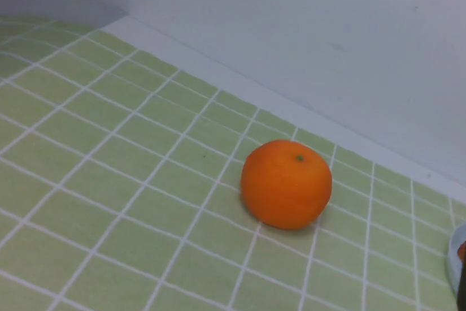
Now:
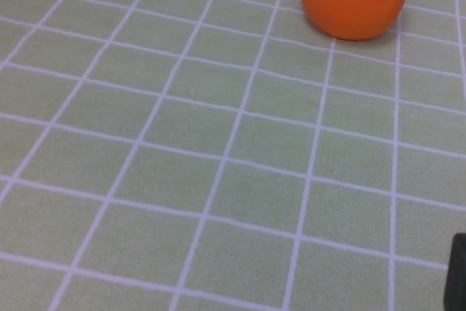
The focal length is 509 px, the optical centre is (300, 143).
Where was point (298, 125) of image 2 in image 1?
[211, 303]
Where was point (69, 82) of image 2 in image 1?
[10, 221]
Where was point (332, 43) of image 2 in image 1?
[258, 226]
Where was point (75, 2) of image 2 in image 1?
[37, 141]
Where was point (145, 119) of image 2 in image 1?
[71, 272]
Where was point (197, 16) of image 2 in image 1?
[145, 176]
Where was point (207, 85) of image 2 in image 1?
[138, 247]
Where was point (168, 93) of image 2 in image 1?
[99, 248]
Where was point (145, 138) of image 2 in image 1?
[67, 292]
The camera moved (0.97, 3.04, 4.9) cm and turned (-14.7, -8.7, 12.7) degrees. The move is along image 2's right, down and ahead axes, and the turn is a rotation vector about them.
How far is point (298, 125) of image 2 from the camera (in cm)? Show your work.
Same point in image 1: (211, 303)
Lens distortion: small
Without the rotation = (211, 303) rotated by (14.7, 8.7, -12.7) degrees = (312, 174)
Disparity in y = 174 − 125 = 49 px
Pixels from centre = 174 − 143 = 31 px
Depth = (focal length × move down − pixels from centre × move ahead) / disparity = (509 × 3.04 − 31 × 4.9) / 49 = (1547.36 − 151.9) / 49 = 1395.46 / 49 = 28.5 cm
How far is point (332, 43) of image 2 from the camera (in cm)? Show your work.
Same point in image 1: (258, 226)
Lens distortion: small
Without the rotation = (258, 226) rotated by (14.7, 8.7, -12.7) degrees = (340, 94)
Disparity in y = 94 − 43 = 51 px
Pixels from centre = 94 − 143 = -49 px
Depth = (focal length × move down − pixels from centre × move ahead) / disparity = (509 × 3.04 − (-49) × 4.9) / 51 = (1547.36 − (-240.1)) / 51 = 1787.46 / 51 = 35.0 cm
